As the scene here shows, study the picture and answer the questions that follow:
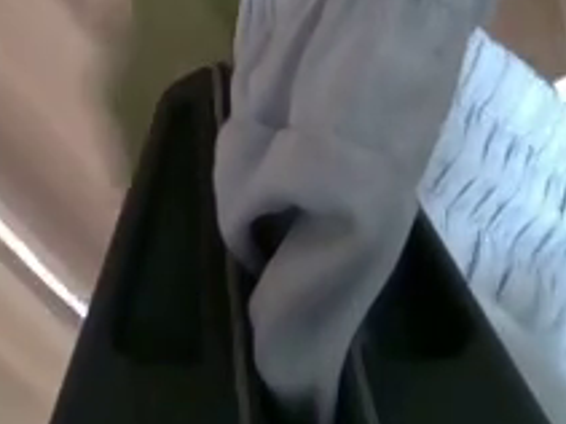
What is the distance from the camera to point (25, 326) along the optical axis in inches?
38.48

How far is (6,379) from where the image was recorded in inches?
41.88

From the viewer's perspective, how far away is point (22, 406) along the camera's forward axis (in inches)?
43.33

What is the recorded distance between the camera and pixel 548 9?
45.50 inches
